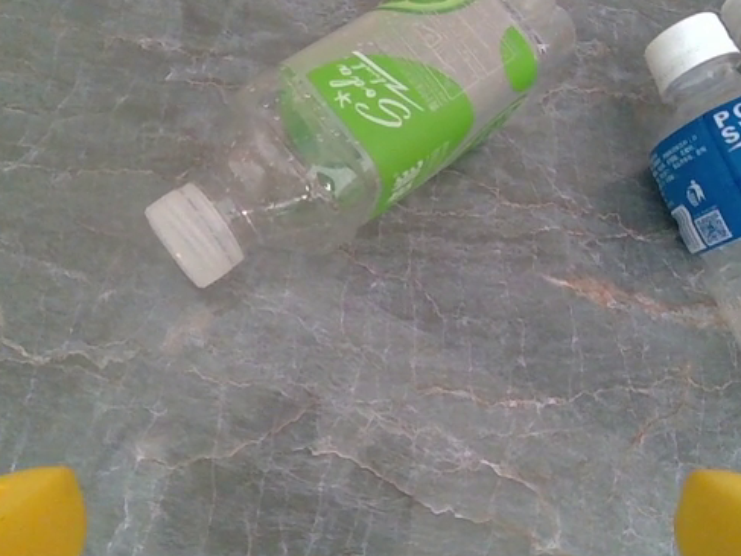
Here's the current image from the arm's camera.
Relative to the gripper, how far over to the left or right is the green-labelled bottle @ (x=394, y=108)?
right by 0.004 meters
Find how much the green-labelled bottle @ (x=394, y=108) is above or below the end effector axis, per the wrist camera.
up by 0.037 meters
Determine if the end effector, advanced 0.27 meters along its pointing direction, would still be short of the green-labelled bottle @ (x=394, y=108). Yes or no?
no
